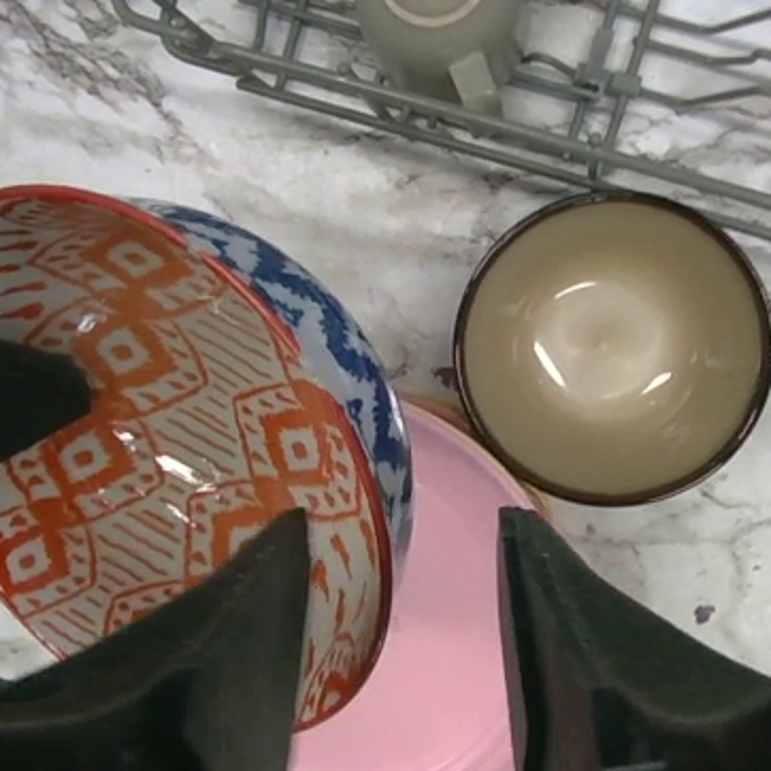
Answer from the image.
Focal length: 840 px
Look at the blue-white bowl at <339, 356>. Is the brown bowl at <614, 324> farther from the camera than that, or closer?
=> farther
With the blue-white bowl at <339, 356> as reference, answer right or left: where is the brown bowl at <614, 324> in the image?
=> right
